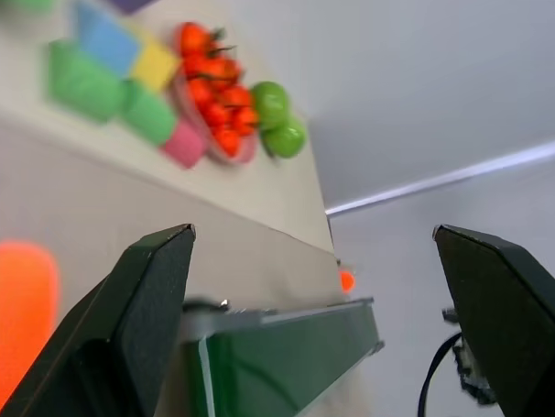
the spot at pixel (527, 367) depth from viewpoint ... 65 millimeters
farther from lens, the spot at pixel (275, 269) or the spot at pixel (82, 320) ... the spot at pixel (275, 269)
depth at the spot at pixel (484, 259) ... 80 millimeters
the spot at pixel (201, 207) observed depth ... 376 millimeters
camera depth of the spot at pixel (159, 165) ... 327 millimeters
distance camera to the spot at pixel (180, 230) ... 96 millimeters
real distance the spot at pixel (527, 367) to the spot at pixel (275, 269) ... 460 millimeters
